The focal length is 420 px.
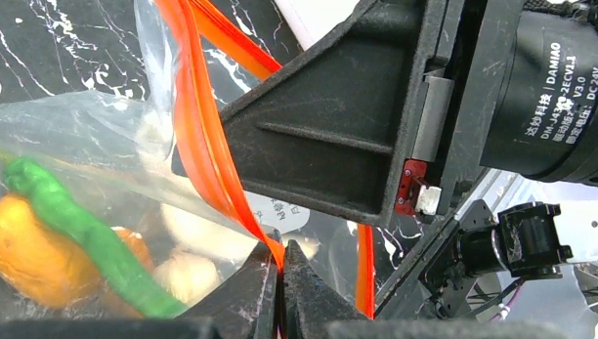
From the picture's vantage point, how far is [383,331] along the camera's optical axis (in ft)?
0.109

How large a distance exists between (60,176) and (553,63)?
12.83 inches

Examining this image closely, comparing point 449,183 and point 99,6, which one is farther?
point 99,6

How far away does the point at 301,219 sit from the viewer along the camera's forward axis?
44.2cm

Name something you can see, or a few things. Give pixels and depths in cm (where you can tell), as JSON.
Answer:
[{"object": "orange-red zipper", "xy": [196, 119], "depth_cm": 11.6}, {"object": "round fruit", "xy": [25, 256], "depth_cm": 27.6}, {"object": "pepper", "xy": [89, 236]}]

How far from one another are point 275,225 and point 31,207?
211 millimetres

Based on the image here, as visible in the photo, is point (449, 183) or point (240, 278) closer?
point (240, 278)

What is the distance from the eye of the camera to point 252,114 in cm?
14.4

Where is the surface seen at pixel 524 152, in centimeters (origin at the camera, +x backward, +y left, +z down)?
(-14.3, -7.5, -0.5)

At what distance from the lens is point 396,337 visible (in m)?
0.033

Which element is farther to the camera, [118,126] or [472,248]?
[472,248]

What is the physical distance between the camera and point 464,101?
0.408 feet

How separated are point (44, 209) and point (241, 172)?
21.4 centimetres

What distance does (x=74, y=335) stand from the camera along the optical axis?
0.032m

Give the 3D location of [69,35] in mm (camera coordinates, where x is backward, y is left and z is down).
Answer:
(-370, 202, -118)

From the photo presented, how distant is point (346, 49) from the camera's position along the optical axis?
5.36 inches

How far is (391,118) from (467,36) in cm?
3.2

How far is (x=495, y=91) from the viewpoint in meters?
0.124
